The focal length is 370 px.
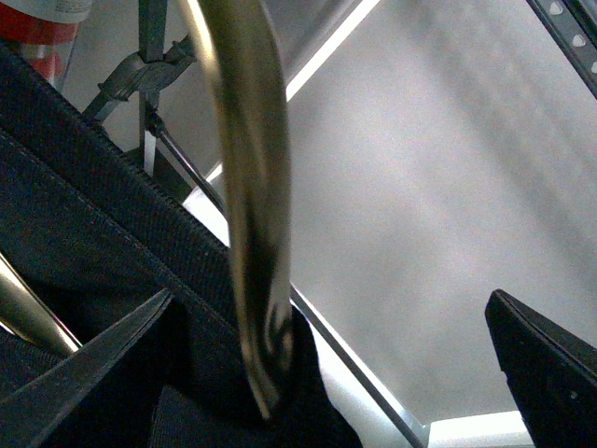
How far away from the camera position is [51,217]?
3.84 inches

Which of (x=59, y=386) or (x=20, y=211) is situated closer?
(x=59, y=386)

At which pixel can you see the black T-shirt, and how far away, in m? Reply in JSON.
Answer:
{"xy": [93, 234], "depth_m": 0.095}

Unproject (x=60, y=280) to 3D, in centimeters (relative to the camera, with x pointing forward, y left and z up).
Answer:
(10.8, 7.0, -1.5)

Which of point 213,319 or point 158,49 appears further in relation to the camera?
point 158,49

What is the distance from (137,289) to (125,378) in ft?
0.10

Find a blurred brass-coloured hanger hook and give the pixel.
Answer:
(250, 186)

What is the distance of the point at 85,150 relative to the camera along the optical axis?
0.286ft

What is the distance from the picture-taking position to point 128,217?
88 mm

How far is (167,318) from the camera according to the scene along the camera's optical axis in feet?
0.28

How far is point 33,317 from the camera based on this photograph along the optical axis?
0.11 m

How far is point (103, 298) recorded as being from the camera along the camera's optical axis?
10.6 centimetres

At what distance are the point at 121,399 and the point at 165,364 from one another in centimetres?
1.8

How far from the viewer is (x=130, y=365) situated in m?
0.07

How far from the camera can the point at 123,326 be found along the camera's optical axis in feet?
0.26

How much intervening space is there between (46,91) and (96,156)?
0.064 ft

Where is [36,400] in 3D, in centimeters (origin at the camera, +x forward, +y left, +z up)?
(6.0, 4.3, -2.8)

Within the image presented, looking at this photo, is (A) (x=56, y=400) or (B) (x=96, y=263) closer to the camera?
(A) (x=56, y=400)

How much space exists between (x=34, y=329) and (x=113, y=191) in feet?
0.18
